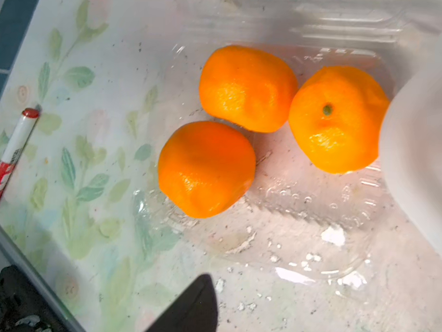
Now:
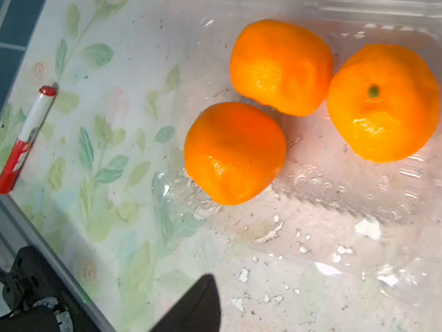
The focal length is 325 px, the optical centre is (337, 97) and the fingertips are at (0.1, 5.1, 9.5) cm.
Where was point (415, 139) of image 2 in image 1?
[367, 152]
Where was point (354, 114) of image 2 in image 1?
[310, 130]
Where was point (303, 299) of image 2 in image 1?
[275, 305]
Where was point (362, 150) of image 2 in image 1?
[320, 163]
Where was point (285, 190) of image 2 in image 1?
[257, 202]
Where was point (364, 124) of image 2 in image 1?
[319, 139]
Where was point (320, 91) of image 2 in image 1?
[282, 110]
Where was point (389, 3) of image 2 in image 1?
[341, 29]
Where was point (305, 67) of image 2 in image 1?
[267, 88]
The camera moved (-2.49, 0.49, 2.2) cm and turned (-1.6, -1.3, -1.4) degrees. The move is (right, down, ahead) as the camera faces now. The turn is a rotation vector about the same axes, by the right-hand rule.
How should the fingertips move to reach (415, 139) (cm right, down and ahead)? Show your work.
In image 1: (367, 152)
Lens distortion: small
Corrected for the turn = (367, 152) rotated by (1.6, 1.3, 1.4) degrees = (373, 144)
Disparity in x = 373 − 415 = -42 px
Pixels from centre = 373 − 337 = 36 px
Depth = (focal length × move right − pixels from centre × move ahead) / disparity = (325 × (-2.49) − 36 × 2.2) / (-42) = (-809.25 − 79.2) / (-42) = -888.45 / (-42) = 21.2 cm
Right of the camera ≈ 5.0 cm
Down from the camera ≈ 2.5 cm
From the fingertips = (right, down, depth) − fingertips = (5.0, 2.5, 21.2) − (0.1, 5.1, 9.5) = (4.9, -2.6, 11.7) cm
Between the fingers? no
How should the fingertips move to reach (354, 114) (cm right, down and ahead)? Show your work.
In image 1: (310, 130)
Lens distortion: small
Corrected for the turn = (310, 130) rotated by (1.6, 1.3, 1.4) degrees = (317, 120)
Disparity in x = 317 − 354 = -37 px
Pixels from centre = 317 − 337 = -20 px
Depth = (focal length × move right − pixels from centre × move ahead) / disparity = (325 × (-2.49) − (-20) × 2.2) / (-37) = (-809.25 − (-44)) / (-37) = -765.25 / (-37) = 20.7 cm
Right of the camera = (x − centre x) × depth / focal length = (354 − 337) × 20.7 / 325 = 1.1 cm
Down from the camera = (y − centre y) × depth / focal length = (114 − 97) × 20.7 / 325 = 1.1 cm
From the fingertips = (right, down, depth) − fingertips = (1.1, 1.1, 20.7) − (0.1, 5.1, 9.5) = (1.0, -4.0, 11.2) cm
Between the fingers? no
